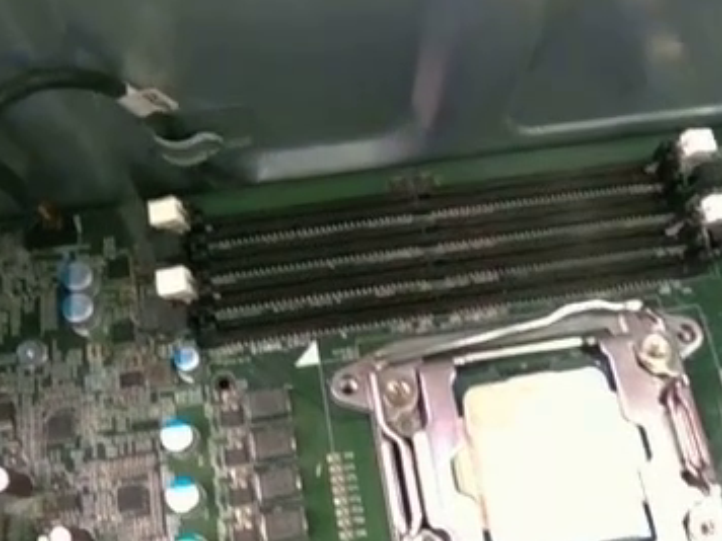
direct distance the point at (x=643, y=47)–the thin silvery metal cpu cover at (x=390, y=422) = 4.5 in
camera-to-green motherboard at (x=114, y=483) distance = 7.9 in
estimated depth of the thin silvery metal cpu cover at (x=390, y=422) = 8.0 in
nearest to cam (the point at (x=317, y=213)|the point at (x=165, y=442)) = the point at (x=165, y=442)
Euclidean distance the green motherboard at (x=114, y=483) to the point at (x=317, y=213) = 3.5 in
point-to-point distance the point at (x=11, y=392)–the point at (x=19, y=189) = 2.1 in
